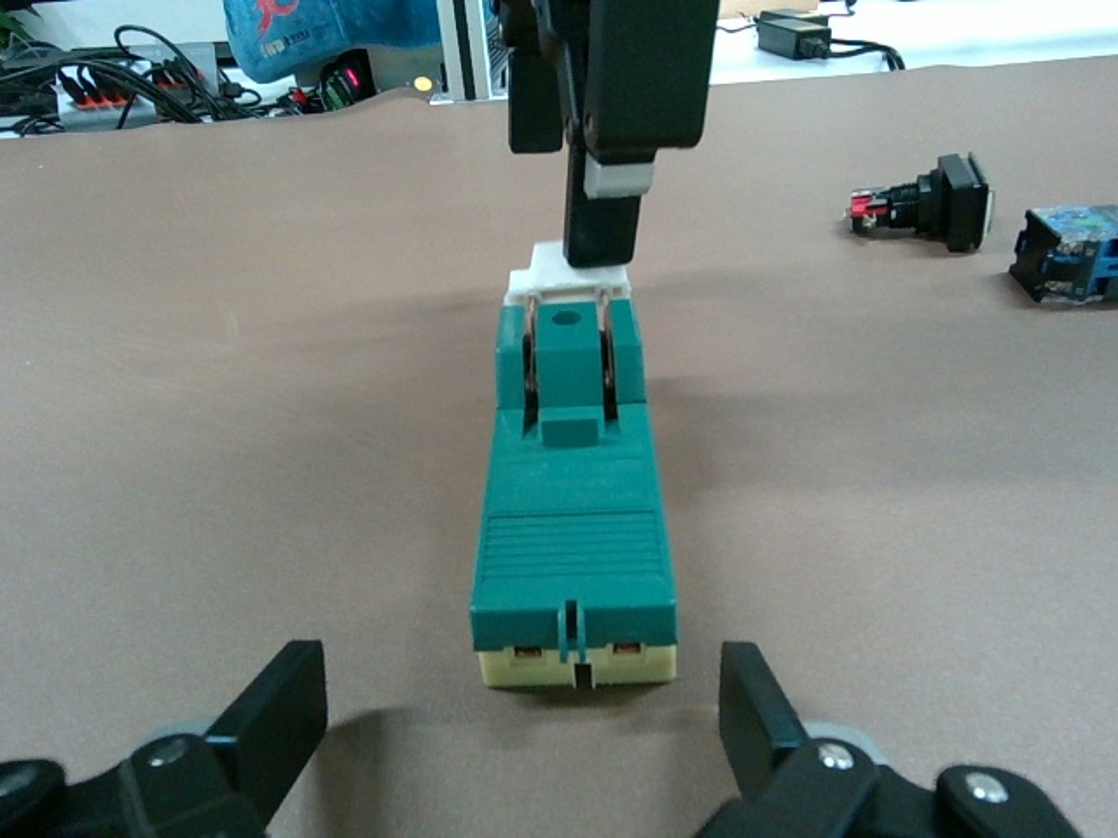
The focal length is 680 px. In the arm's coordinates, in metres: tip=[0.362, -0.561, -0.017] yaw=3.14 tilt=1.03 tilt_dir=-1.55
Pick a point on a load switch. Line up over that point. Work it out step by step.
Load switch: pixel (575, 507)
Where the gripper would land: (521, 682)
Gap right in the picture: about 0.016 m
Gap up in the picture: about 0.021 m
Picture right, in the arm's axes = (cos(yaw), sin(yaw)) = (cos(3.14), sin(3.14)) = (-1.000, 0.002)
Picture up, in the arm's axes = (-sin(yaw), cos(yaw)) = (-0.002, -1.000)
Move = gap right * picture right + gap up * picture up = 0.016 * (-1.000, 0.002) + 0.021 * (-0.002, -1.000) = (-0.016, -0.021) m
Goal = tip + move = (0.362, -0.561) + (-0.016, -0.021) = (0.346, -0.582) m
Distance to move = sqrt((-0.016)^2 + (-0.021)^2) = 0.026 m
Lined up before moving (within 0.02 m)? 0.026 >= 0.02, so no
